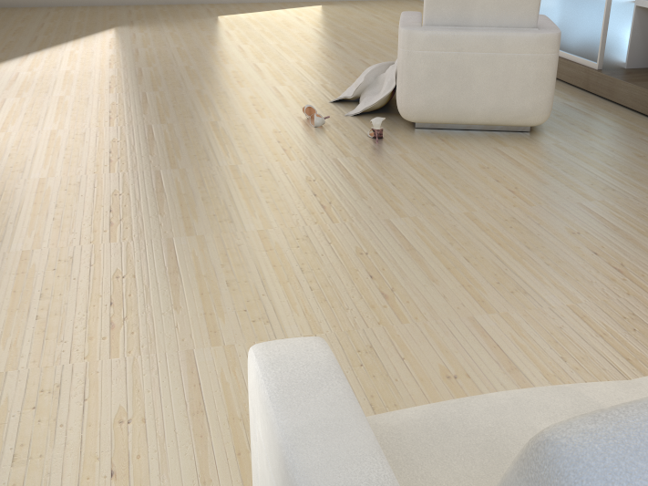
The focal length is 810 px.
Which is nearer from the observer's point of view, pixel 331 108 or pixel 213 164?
pixel 213 164

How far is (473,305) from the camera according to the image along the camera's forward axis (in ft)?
8.80

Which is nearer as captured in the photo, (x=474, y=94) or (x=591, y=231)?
(x=591, y=231)

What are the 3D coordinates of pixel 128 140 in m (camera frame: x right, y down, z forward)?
(-1.08, -0.56, 4.51)

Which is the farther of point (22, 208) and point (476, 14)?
point (476, 14)

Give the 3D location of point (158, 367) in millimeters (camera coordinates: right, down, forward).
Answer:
(-476, 359, 2323)

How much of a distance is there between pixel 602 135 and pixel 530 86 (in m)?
0.55

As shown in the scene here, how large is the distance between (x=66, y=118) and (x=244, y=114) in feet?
3.49

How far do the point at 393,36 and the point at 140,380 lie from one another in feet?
20.6

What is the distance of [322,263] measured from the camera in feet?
9.81

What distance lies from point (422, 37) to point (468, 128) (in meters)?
0.61

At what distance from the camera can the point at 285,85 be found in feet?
19.2

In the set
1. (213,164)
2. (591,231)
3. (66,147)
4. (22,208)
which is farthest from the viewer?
(66,147)

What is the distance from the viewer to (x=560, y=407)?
1470mm

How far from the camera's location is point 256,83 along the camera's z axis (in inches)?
233

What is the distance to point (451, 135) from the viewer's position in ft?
15.2

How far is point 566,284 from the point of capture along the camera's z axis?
9.27ft

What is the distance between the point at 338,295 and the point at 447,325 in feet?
1.33

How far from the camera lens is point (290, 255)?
120 inches

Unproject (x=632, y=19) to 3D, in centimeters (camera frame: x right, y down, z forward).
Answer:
(210, -152, 552)

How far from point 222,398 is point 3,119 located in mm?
3399

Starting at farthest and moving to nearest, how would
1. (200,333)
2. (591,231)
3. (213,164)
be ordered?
(213,164), (591,231), (200,333)

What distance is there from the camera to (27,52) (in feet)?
23.1
